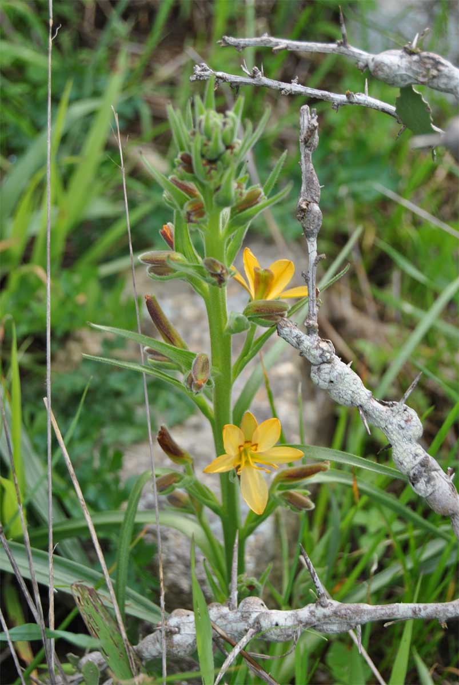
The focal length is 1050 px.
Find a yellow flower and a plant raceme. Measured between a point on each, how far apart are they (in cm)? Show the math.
Yellow flower: pixel (252, 455), depth ≈ 29.5 cm
Plant raceme: pixel (208, 271), depth ≈ 27.4 cm
Difference across the image ≈ 5.2 cm
Depth difference = 29.5 - 27.4 = 2.1 cm
Straight-line distance = √(difference across the image² + depth difference²) = √(5.2² + 2.1²) = 5.6 cm
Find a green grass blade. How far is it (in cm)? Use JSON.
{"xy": [127, 540], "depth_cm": 30.9}
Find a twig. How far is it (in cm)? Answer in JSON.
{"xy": [149, 419], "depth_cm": 30.4}
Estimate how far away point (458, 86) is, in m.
0.277
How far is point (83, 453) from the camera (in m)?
0.388
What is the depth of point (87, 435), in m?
0.399
